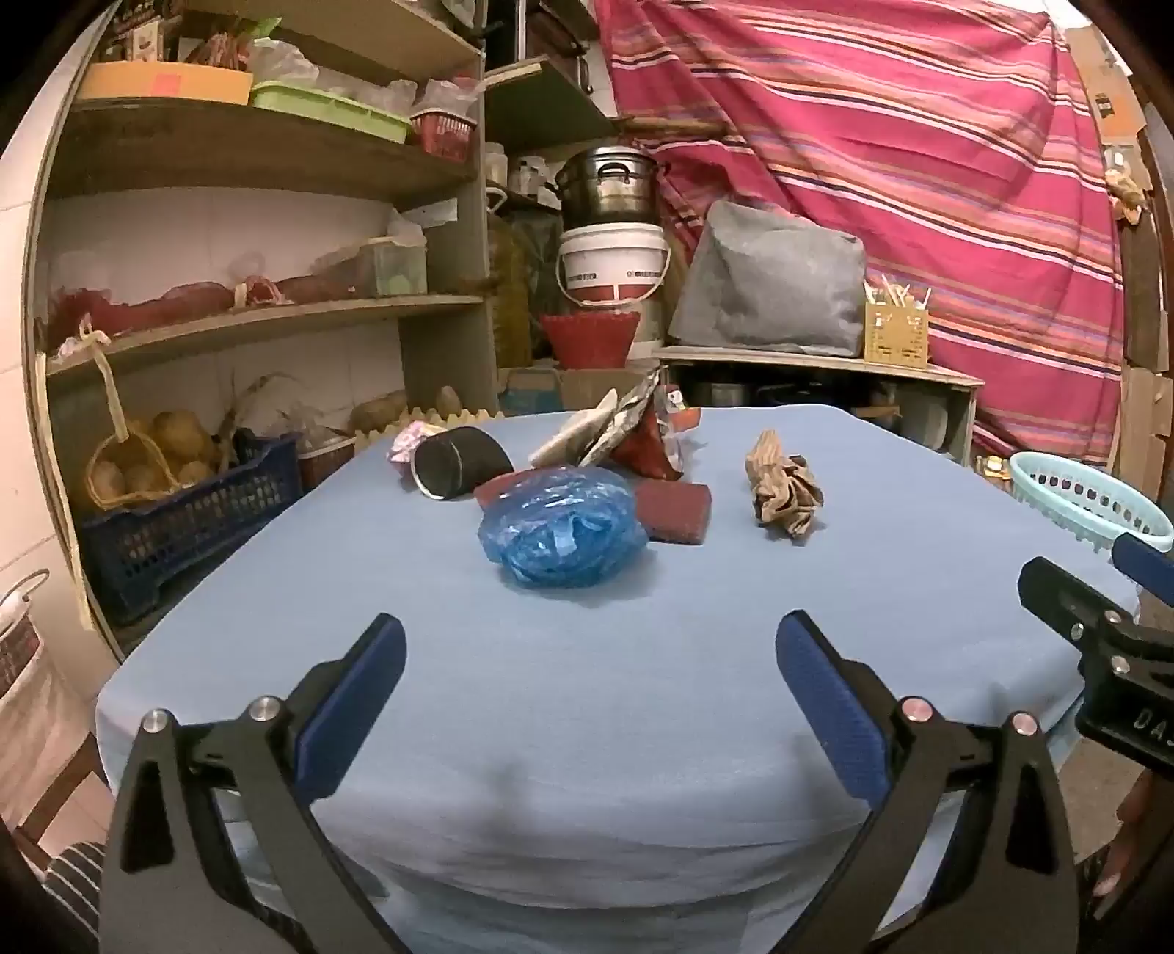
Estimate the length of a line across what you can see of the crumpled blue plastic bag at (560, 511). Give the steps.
Physical size ≈ 6.7 cm
Edge pixels: (557, 468), (568, 587)
Apparent size = sqrt((568 - 557)^2 + (587 - 468)^2) = 120 px
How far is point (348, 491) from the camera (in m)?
0.430
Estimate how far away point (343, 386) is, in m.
0.858
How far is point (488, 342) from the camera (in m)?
0.932
